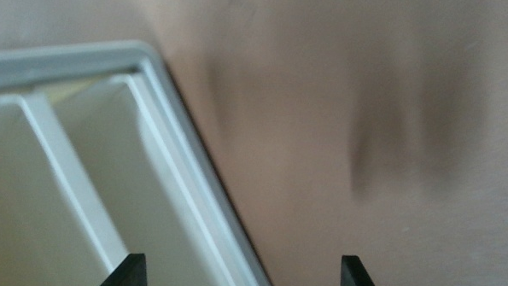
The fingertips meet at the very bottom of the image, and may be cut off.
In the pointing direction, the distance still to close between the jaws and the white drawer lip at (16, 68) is 7 millimetres.
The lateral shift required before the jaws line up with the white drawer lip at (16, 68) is 113 millimetres left.
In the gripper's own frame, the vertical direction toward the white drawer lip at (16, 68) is up.
